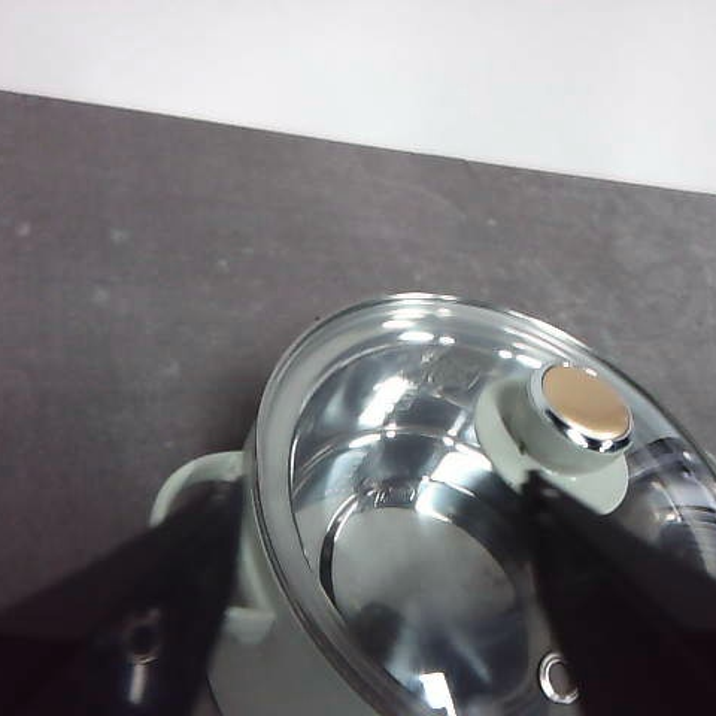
Which way is the lid at (492, 478) from the gripper, left or right? (Use "can't see it" if it's out of view.)
Right

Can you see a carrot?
No

